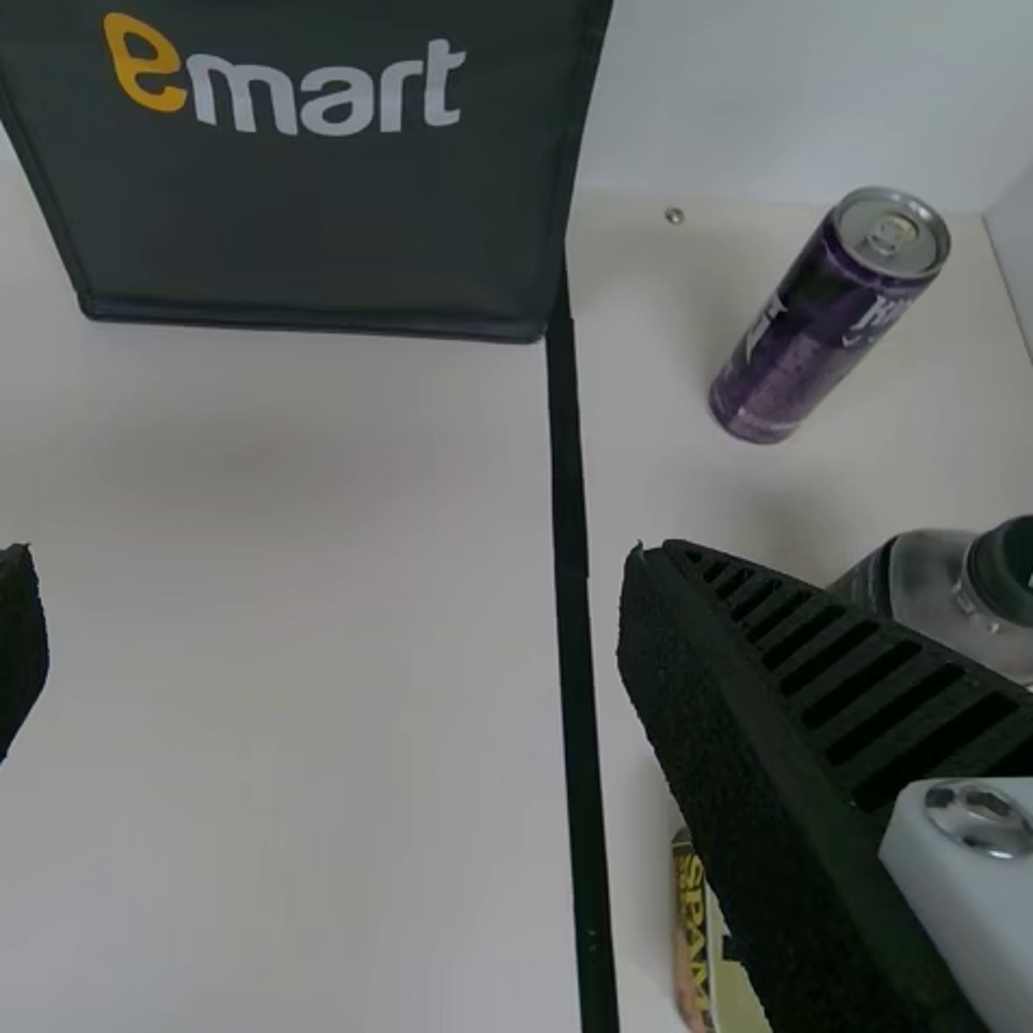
What distance separates the can near (880, 247) from the black strip near (568, 458)?
[a] 19 cm
[b] 42 cm
[c] 9 cm
[d] 4 cm
[a]
If you measured from the camera, would the can near (880, 247) or the black strip near (568, 458) be closer?
[a] the can
[b] the black strip
[a]
I'd like the real length of the can near (880, 247), please.
[a] 30 cm
[b] 57 cm
[c] 15 cm
[c]
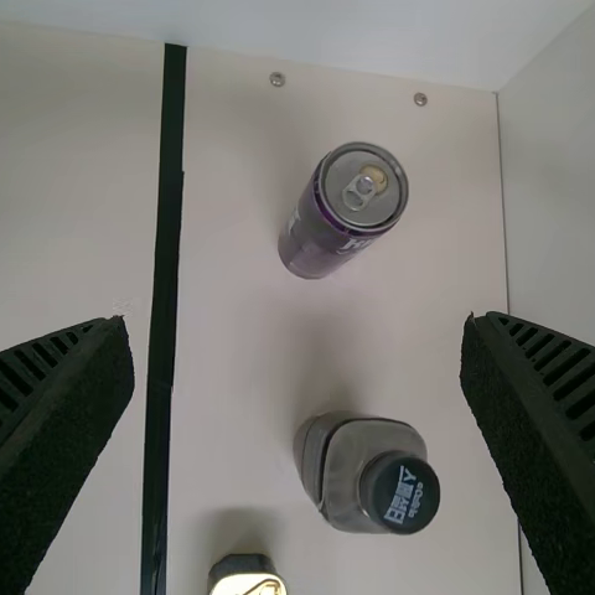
What distance separates the can near (353, 198) from the black strip near (172, 120)?
[a] 22 cm
[b] 13 cm
[c] 8 cm
[a]
If you measured from the camera, would the black strip near (172, 120) or the can near (353, 198) be closer?
[a] the black strip
[b] the can
[b]
